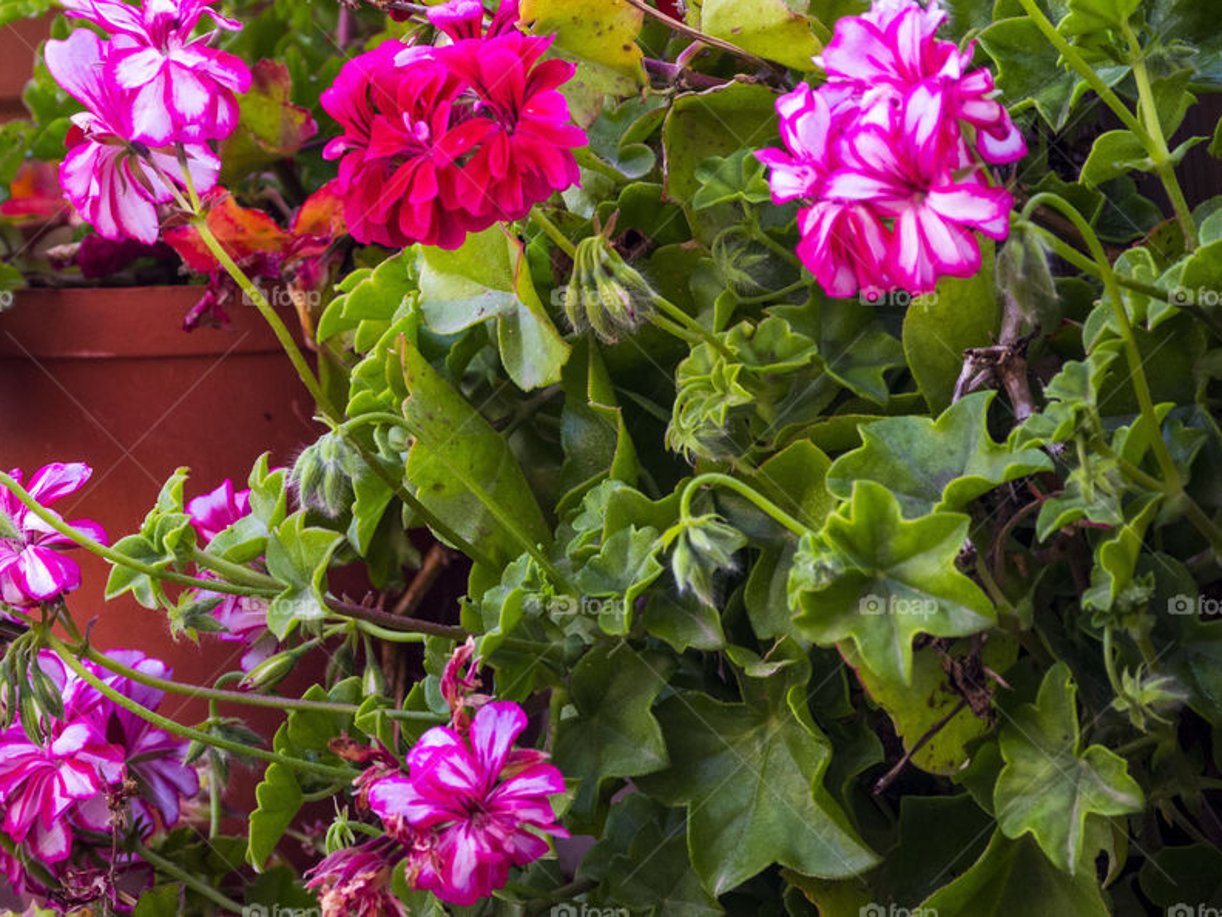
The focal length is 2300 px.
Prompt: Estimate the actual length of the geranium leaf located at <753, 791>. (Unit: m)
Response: close to 0.076 metres

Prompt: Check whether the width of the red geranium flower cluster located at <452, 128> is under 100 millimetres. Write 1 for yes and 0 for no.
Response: 1

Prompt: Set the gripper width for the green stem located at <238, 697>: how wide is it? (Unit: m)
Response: About 0.003 metres, judging by the image.

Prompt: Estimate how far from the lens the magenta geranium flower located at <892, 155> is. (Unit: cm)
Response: Maybe 61.0 centimetres.

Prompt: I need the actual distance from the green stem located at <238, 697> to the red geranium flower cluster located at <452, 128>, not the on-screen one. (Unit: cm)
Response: Roughly 19.3 centimetres in a straight line.

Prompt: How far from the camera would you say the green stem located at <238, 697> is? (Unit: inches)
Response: 28.3 inches.

